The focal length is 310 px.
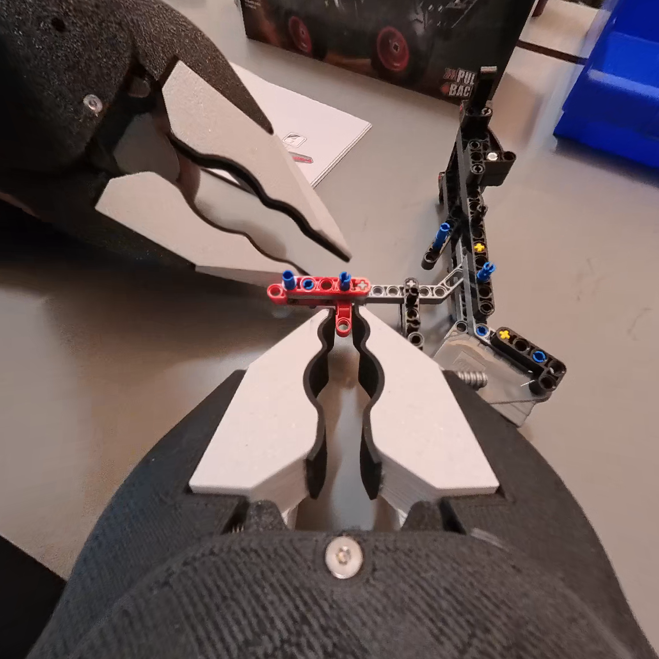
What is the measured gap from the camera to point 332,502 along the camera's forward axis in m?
0.142

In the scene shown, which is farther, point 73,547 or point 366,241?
point 366,241

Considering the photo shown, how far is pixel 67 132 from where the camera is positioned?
0.120m

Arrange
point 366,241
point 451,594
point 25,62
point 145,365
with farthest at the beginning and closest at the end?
point 366,241 > point 145,365 > point 25,62 > point 451,594

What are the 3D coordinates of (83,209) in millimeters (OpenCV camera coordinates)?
(-95, -46, 129)

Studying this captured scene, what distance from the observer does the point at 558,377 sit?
12.4 centimetres

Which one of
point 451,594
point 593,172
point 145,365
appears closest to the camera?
point 451,594

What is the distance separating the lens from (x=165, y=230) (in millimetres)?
136

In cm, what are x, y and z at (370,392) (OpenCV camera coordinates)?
(1.5, 2.2, 10.7)

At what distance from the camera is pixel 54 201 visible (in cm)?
12.6

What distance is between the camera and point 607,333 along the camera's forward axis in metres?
0.187

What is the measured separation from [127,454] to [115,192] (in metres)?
0.115

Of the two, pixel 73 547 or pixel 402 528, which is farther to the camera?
pixel 73 547

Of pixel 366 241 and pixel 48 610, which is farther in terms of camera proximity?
pixel 366 241

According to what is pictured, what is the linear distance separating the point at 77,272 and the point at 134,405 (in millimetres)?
98

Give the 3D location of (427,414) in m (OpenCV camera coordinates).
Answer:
(0.025, 0.022, 0.078)

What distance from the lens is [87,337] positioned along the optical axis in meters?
0.179

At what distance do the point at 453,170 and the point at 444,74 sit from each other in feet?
0.492

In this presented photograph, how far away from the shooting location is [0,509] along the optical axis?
0.140m

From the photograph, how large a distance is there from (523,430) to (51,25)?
25.4 cm

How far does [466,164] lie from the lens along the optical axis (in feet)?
0.536

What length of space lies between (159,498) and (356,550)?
0.040 meters

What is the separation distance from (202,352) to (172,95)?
0.114 meters
